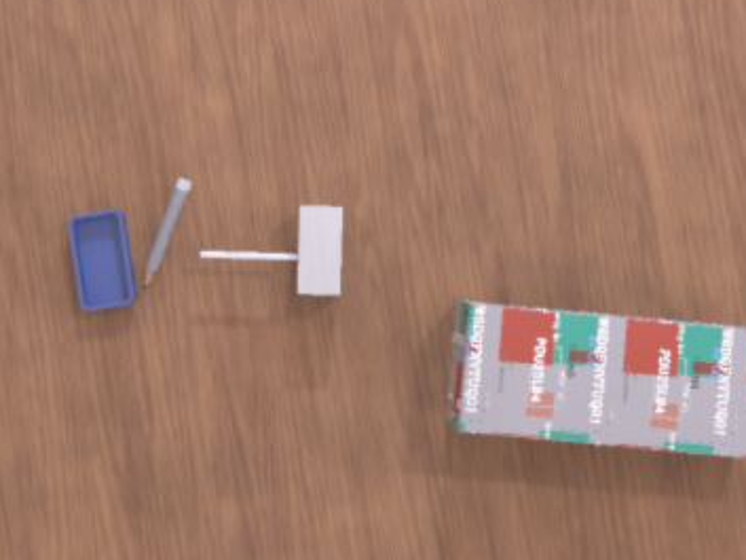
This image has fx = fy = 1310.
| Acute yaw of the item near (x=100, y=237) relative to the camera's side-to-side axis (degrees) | 81 |
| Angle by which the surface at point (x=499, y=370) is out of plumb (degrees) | 90 |
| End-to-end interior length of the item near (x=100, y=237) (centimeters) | 6.3 |
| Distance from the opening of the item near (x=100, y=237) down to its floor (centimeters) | 1.3 |
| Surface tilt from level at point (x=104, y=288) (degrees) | 0 |
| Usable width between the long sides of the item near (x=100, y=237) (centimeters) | 3.3 |
